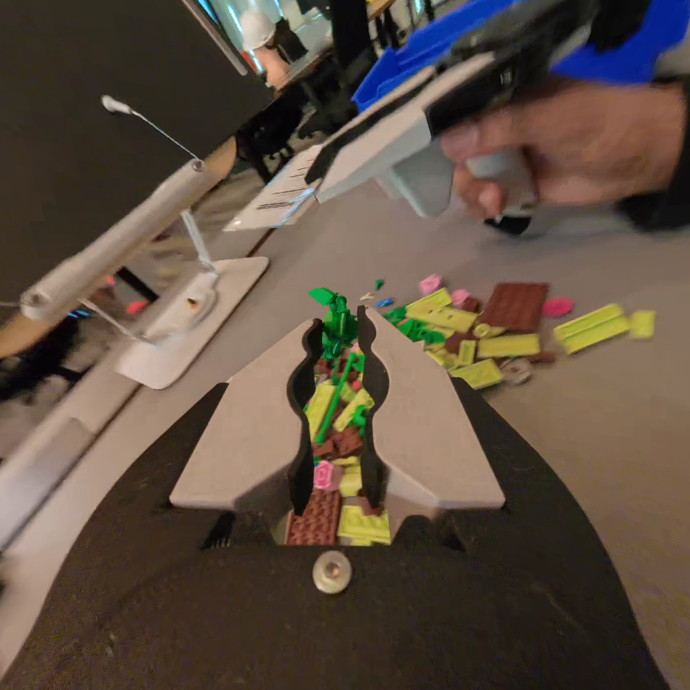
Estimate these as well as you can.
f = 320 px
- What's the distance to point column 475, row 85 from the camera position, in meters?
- 0.150 m.
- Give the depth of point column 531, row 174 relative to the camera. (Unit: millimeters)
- 215 mm.
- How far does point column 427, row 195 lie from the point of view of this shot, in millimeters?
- 194 mm.
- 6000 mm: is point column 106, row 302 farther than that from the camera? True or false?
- False.
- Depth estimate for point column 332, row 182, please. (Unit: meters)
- 0.177 m.
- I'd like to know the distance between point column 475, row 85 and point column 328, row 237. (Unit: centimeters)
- 28.3 cm.
